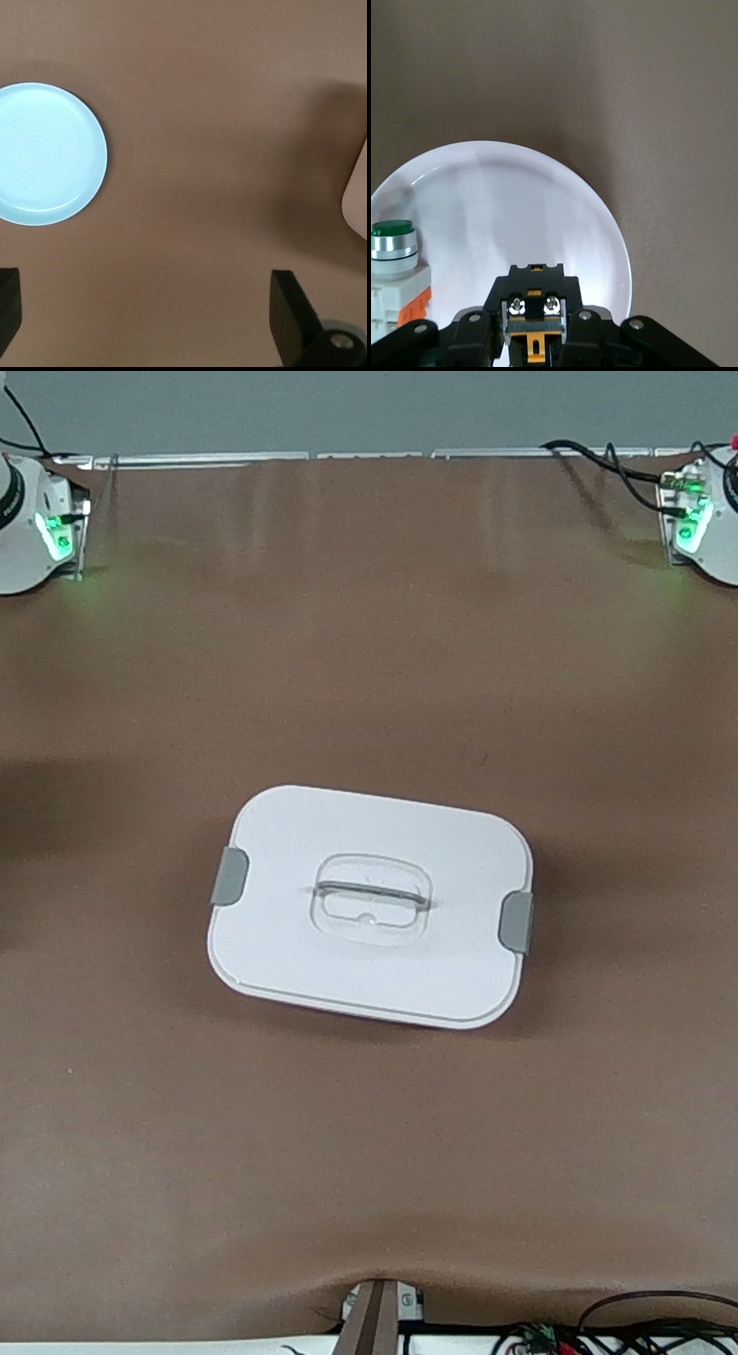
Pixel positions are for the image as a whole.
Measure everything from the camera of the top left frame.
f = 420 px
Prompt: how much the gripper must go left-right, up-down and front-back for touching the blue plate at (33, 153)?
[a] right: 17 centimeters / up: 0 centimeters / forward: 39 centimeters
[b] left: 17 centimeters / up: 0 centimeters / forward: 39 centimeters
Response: [b] left: 17 centimeters / up: 0 centimeters / forward: 39 centimeters

